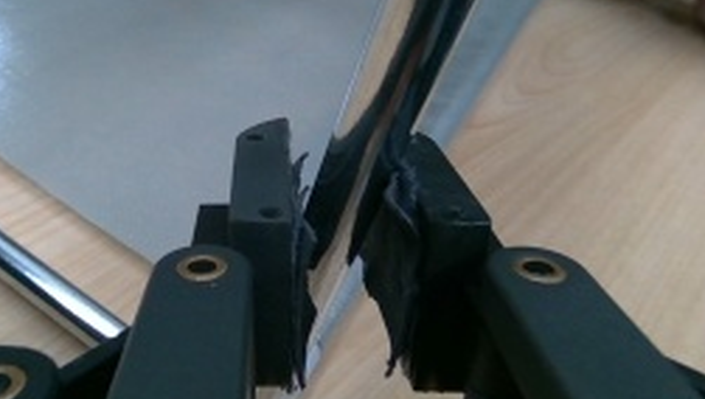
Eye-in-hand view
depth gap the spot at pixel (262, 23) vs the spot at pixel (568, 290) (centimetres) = 19.6
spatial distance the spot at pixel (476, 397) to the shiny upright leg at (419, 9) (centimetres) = 4.9
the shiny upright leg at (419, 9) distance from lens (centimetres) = 7.4
